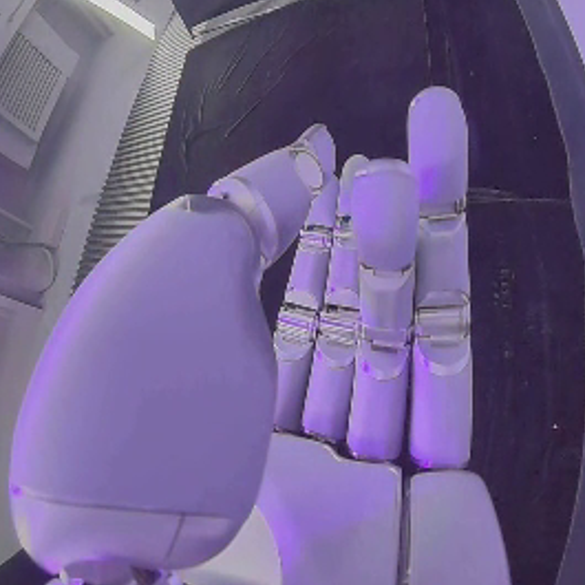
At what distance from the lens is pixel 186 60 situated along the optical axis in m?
1.21

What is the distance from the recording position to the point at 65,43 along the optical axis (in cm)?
132.7

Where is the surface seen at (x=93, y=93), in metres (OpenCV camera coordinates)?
(-1.323, -1.079, 1.549)

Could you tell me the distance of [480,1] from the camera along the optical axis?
0.71 m

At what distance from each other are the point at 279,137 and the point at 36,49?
5.666 ft

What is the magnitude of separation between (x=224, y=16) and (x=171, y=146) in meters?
0.57

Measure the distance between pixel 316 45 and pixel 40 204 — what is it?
1761mm

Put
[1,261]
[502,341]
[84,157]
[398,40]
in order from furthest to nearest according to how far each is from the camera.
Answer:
[84,157], [1,261], [398,40], [502,341]

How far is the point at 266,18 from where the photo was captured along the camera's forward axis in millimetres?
1034

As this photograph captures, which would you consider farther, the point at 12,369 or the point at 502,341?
the point at 12,369

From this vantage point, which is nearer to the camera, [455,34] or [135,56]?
[455,34]

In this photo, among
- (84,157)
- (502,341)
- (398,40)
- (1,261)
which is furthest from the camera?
(84,157)

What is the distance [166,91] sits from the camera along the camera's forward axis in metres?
1.27

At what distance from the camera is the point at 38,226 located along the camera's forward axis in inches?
55.57

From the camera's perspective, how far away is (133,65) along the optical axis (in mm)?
1582

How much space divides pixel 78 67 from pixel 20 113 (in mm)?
501

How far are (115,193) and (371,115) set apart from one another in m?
1.20

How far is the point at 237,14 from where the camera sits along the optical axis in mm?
1089

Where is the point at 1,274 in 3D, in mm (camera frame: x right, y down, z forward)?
(-1656, -43, 1192)

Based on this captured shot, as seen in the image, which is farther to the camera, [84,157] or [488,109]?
[84,157]

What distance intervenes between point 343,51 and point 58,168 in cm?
176.0

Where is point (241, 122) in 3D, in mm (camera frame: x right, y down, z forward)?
(-173, -488, 993)

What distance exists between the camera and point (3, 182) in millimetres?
1177
